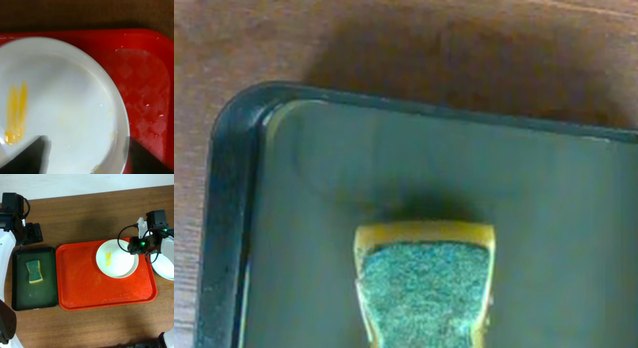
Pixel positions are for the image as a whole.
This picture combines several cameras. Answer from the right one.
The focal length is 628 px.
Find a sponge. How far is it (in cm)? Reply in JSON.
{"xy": [427, 331], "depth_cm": 24.1}
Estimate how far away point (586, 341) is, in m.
0.269
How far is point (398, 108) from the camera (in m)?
0.243
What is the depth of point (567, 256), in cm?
26.6
